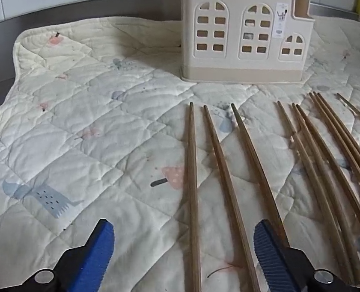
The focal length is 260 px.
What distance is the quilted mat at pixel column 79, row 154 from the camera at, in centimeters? That's 25.0 cm.
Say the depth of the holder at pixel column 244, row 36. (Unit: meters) The depth is 0.325 m.
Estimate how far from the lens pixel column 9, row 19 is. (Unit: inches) I'd say 15.1 in.
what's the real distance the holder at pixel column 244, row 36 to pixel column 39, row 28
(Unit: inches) About 13.7 in apart.
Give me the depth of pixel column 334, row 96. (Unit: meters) Close to 0.353 m.
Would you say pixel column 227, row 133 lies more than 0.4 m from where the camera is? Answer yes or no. No
